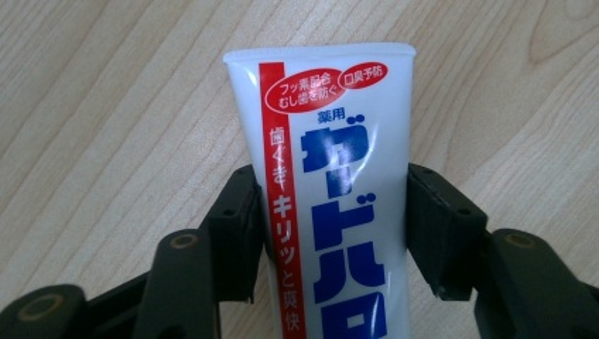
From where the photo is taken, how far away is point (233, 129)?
0.349 ft

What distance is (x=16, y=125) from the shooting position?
10.4cm

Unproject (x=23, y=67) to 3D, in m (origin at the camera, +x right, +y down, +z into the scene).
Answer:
(-0.093, -0.035, 0.102)

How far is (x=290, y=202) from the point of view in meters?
0.075

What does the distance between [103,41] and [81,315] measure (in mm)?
90

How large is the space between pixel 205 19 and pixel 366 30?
55 mm

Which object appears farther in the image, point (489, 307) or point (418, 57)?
point (418, 57)

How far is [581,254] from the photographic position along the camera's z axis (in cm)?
11.4

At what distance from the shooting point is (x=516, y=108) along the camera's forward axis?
10.8 cm

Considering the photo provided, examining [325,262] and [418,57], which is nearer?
[325,262]

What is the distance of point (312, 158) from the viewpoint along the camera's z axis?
0.076 metres

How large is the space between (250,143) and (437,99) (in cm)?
6.9

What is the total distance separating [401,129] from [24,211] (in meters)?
0.129

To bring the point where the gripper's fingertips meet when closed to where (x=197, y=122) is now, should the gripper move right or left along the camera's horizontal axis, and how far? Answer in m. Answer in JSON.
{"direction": "left", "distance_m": 0.045}

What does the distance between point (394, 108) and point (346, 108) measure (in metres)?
0.013

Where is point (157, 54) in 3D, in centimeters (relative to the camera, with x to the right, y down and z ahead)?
(-4.8, -3.9, 10.3)

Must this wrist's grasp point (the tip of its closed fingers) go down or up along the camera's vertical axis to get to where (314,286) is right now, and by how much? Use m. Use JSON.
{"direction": "down", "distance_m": 0.020}

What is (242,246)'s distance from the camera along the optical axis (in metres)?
0.069

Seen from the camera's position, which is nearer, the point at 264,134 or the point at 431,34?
the point at 264,134

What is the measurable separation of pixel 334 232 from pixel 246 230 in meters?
0.021

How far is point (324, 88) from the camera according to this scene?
76mm

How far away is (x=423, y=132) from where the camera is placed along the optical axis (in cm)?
10.8

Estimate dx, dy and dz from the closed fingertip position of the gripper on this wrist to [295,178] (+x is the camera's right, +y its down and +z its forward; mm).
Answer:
(-10, -5, -38)

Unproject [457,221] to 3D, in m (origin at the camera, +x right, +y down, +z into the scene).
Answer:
(0.034, 0.011, 0.066)

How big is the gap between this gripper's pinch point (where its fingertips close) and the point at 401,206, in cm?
3.6
